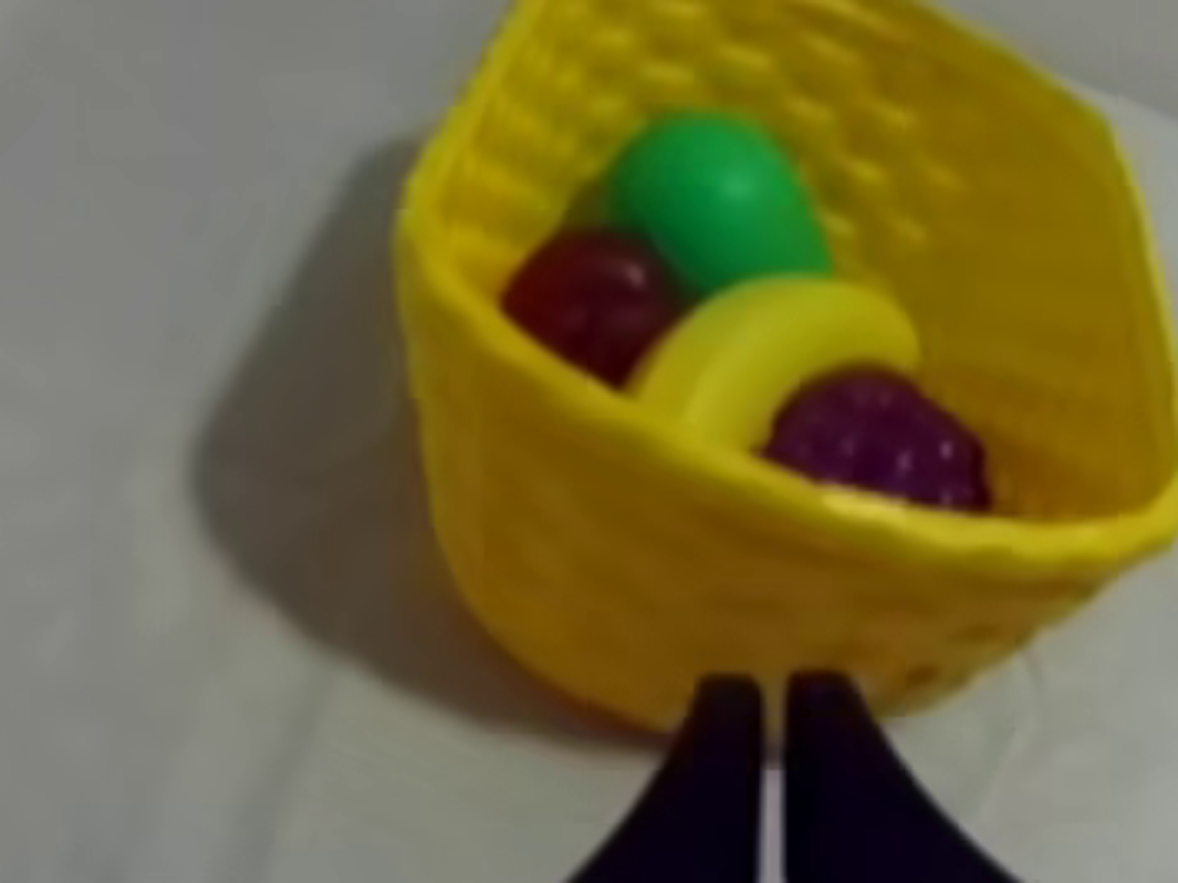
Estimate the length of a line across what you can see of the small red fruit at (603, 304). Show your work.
True span ≈ 4.3 cm
Opposite edges: (539, 249), (650, 344)
Span in the image = sqrt((650 - 539)^2 + (344 - 249)^2) = 146 px
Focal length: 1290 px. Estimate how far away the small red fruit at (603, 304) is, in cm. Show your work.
Distance from the camera = focal length * true span / span in the image = 1290 * 4.3 / 146 = 38.0 cm
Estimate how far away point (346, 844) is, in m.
0.271
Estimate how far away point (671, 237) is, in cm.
38.0
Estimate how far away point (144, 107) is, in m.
0.445
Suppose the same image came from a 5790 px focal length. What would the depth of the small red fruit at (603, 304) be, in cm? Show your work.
Distance from the camera = focal length * true span / span in the image = 5790 * 4.3 / 146 = 170.5 cm
